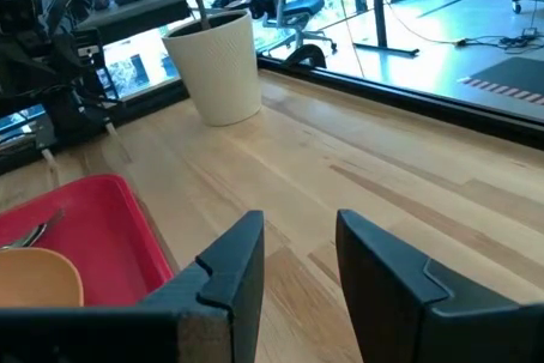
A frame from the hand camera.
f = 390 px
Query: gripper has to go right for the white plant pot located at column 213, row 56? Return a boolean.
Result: False
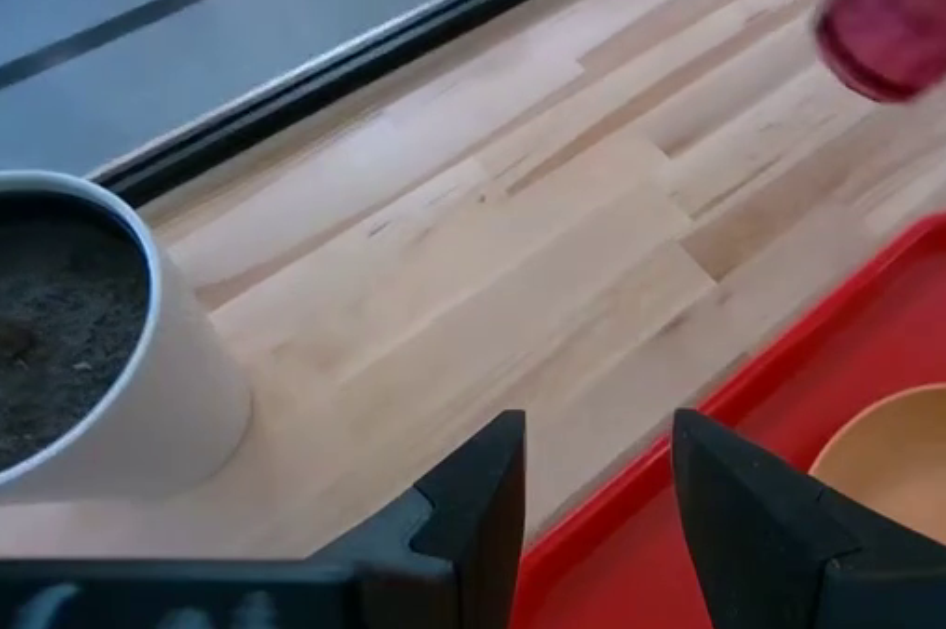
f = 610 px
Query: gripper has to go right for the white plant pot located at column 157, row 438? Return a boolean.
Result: False
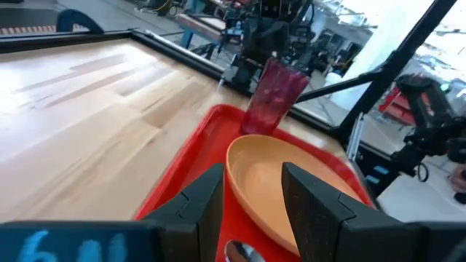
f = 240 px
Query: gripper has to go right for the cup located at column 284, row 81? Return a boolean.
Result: True
